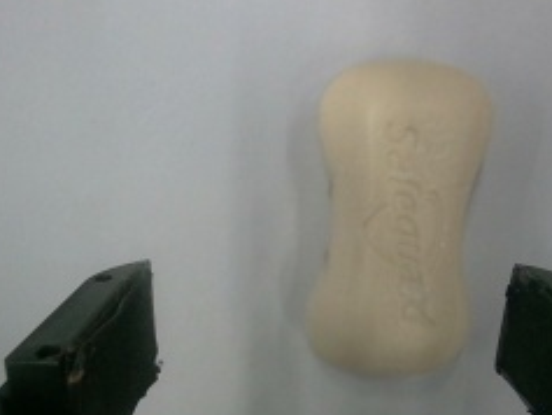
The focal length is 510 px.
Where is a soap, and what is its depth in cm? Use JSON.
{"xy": [397, 213], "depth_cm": 13.9}
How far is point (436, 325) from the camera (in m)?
0.15
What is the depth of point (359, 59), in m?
0.16
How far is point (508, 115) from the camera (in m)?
0.17
